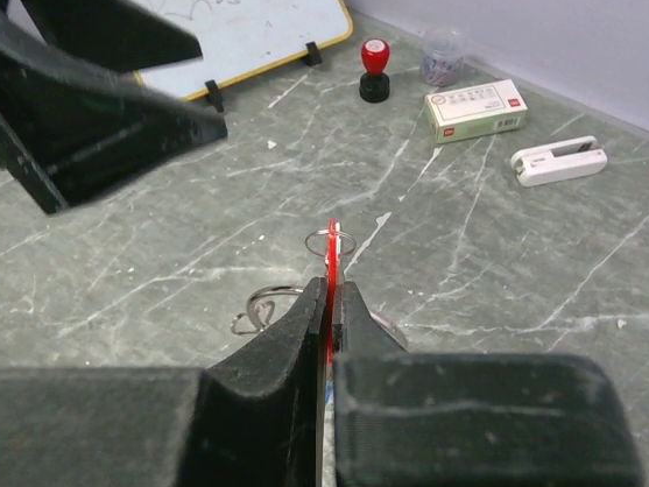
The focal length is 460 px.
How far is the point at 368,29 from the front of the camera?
2.247 ft

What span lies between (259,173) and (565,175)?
359mm

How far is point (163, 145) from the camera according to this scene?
0.21 m

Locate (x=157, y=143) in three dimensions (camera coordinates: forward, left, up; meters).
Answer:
(0.211, 0.075, 0.045)

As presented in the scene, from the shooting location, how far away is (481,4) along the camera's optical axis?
0.58m

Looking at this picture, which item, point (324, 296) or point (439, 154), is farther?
point (439, 154)

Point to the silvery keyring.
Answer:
[269, 303]

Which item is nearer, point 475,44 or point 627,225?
point 627,225

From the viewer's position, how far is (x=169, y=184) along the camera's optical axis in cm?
56.2

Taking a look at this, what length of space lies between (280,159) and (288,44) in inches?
6.90

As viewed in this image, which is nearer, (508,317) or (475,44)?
(508,317)

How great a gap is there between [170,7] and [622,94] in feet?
1.93

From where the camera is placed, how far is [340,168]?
21.74 inches

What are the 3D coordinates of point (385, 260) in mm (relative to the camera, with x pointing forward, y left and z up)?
(487, -65, -18)

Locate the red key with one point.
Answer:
(332, 248)

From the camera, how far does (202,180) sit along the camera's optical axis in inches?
22.07

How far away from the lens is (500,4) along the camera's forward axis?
1.858 ft

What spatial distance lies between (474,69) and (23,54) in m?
0.58

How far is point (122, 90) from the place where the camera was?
0.19 m
